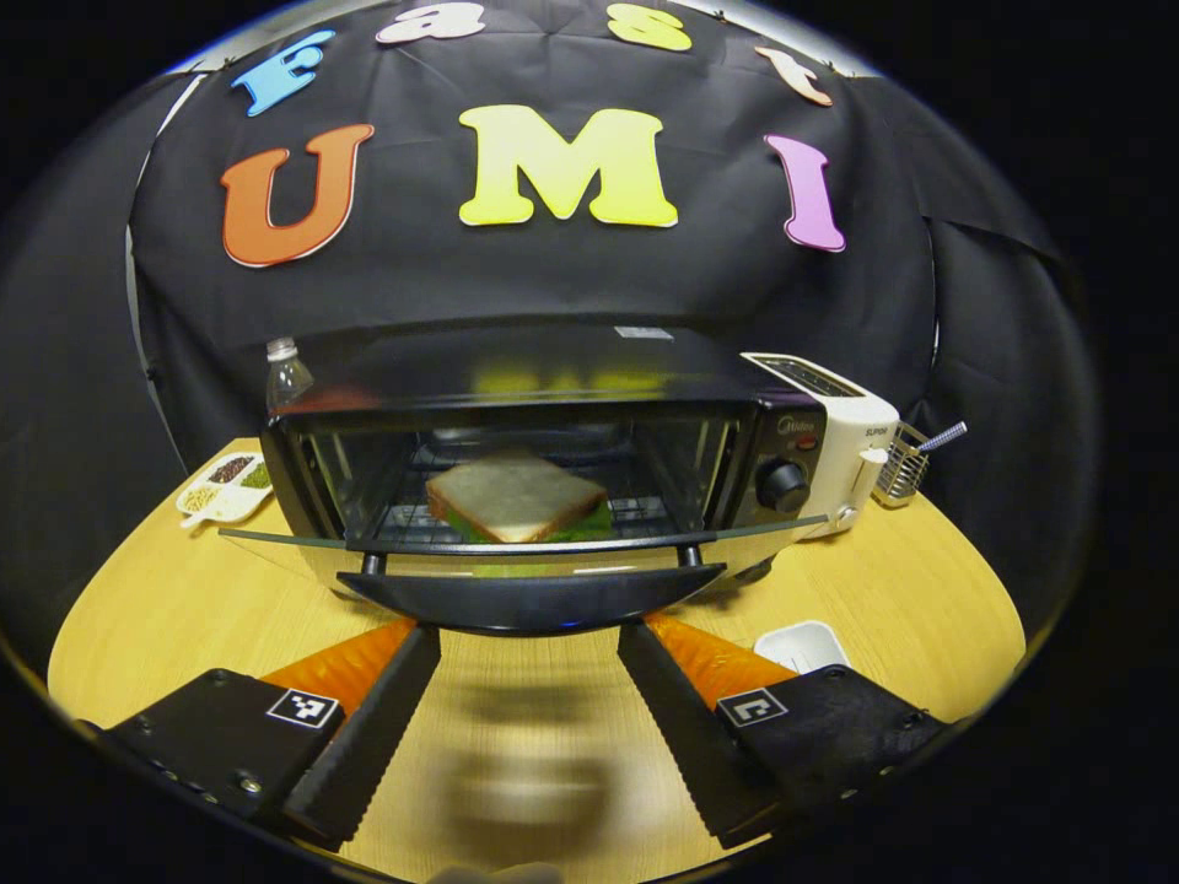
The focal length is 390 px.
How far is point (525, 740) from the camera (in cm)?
17.9
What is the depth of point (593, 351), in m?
0.27
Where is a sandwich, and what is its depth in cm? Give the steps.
Position in the image: (509, 499)
Edge pixels: (429, 496), (607, 496)
Span in the image = 607 - 429 = 178 px
Actual span ≈ 13.2 cm
Depth = focal length · actual span / span in the image = 390 · 13.2 / 178 = 28.9 cm
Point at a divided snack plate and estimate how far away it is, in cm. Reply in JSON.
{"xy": [220, 499], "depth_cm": 36.9}
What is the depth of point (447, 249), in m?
0.50
